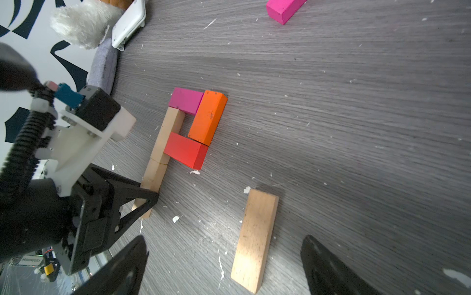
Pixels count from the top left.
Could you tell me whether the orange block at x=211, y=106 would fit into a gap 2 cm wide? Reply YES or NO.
NO
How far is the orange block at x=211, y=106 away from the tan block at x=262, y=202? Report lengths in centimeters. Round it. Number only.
12
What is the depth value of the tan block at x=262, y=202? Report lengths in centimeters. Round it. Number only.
14
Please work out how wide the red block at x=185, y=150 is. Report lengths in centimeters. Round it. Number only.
3
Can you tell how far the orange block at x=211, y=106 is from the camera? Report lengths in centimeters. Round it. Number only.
20
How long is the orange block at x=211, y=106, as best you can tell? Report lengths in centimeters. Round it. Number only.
6
